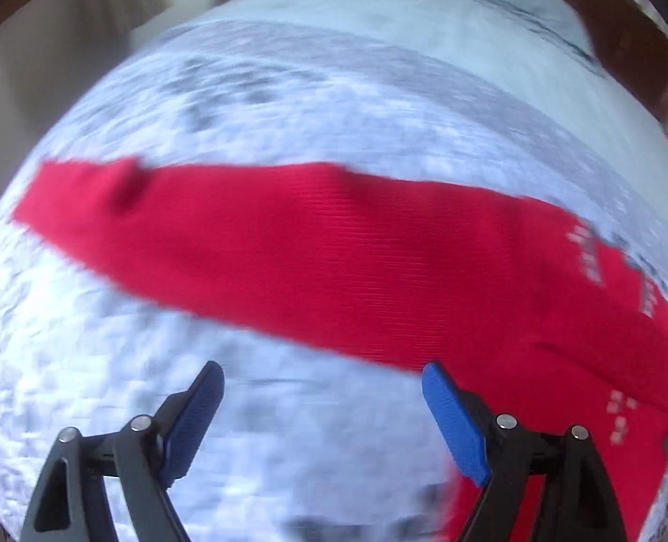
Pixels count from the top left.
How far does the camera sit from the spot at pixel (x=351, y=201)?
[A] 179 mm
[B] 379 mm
A
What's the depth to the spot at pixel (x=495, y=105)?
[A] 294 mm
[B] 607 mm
A
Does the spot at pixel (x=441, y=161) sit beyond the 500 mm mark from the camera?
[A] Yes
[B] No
B
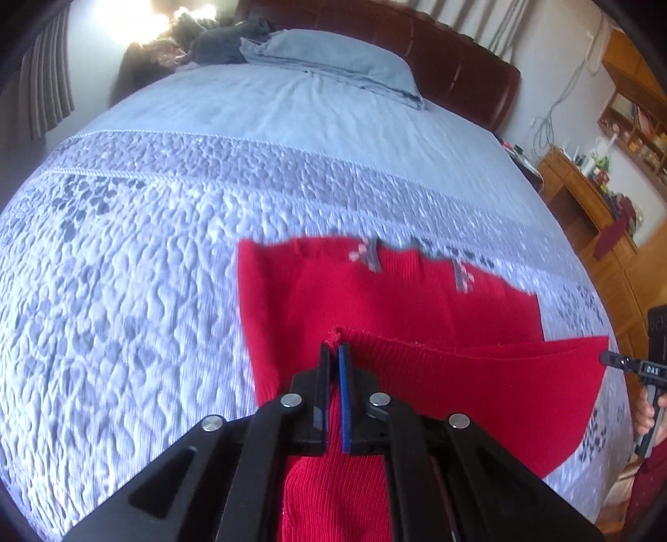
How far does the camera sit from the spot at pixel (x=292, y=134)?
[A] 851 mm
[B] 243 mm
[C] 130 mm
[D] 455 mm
D
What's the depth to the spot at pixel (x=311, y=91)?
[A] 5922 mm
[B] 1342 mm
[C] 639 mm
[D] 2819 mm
C
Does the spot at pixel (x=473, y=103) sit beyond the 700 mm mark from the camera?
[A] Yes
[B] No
A
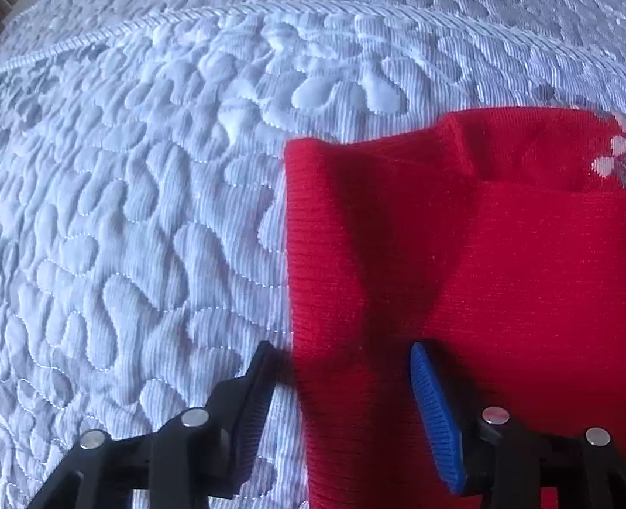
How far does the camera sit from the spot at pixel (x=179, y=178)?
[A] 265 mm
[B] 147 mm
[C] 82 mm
B
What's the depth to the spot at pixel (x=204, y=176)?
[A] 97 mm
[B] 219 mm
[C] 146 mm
C
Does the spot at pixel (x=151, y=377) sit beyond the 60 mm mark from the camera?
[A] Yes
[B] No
A
